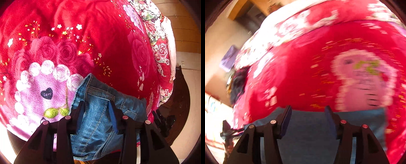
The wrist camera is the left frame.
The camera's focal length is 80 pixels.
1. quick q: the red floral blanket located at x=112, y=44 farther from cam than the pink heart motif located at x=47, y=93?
Yes
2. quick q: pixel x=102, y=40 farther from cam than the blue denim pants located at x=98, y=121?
Yes
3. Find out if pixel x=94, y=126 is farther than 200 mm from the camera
No
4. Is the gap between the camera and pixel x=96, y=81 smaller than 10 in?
Yes
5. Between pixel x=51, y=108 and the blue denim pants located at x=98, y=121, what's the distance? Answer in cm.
roughly 7.7 cm
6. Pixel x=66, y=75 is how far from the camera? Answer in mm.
116 mm from the camera.
